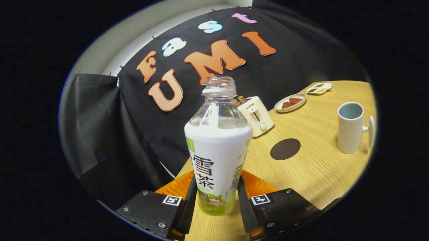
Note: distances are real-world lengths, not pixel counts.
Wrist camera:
What is the direct line distance between the spot at (201, 176) and the spot at (273, 191)?
7.4cm
Is the separation between the spot at (152, 189) and the camera under 20cm? (Y/N)
N
Please tell me the depth of the spot at (203, 76) as seen from the camera.
65.2cm
From the spot at (152, 189), how far is the spot at (250, 153)?
76.3cm
camera to the spot at (250, 153) distance pls
34.4cm
